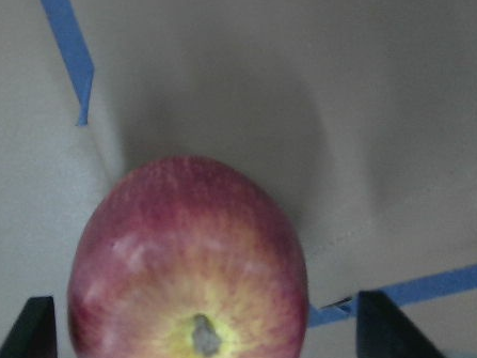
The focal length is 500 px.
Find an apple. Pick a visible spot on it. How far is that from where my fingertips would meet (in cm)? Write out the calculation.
Where the fingertips would meet: at (203, 305), depth ≈ 16.0 cm
Apple: at (187, 292), depth ≈ 12.8 cm
Ahead = object depth - fingertip depth = 12.8 - 16.0 = -3.2 cm
Right of the fingertips ≈ -0.6 cm
Down from the fingertips ≈ -1.5 cm
Straight-line distance = √(ahead² + right² + down²) = √((-3.2)² + (-0.6)² + (-1.5)²) = 3.6 cm
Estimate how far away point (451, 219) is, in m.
0.177
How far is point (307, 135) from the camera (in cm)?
17.5
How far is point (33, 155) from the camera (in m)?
0.187
